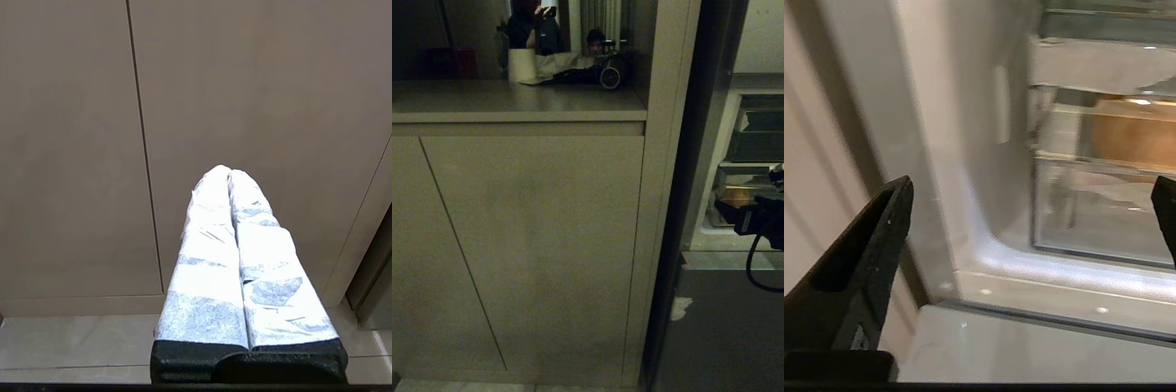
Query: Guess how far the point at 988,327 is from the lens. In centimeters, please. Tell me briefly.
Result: It's roughly 25.6cm from the lens.
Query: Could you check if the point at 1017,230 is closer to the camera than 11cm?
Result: No.
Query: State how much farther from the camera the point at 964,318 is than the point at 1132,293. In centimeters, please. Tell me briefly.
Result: It's 3.4cm farther away.
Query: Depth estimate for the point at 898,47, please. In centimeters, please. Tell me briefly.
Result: It's roughly 14.0cm from the lens.
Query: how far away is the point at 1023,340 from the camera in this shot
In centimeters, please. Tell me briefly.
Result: I'd estimate 24.7cm.
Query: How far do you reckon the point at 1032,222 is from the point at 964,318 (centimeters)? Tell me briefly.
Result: Estimated: 9.0cm.
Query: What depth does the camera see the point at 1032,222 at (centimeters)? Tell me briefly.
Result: Close to 23.8cm.
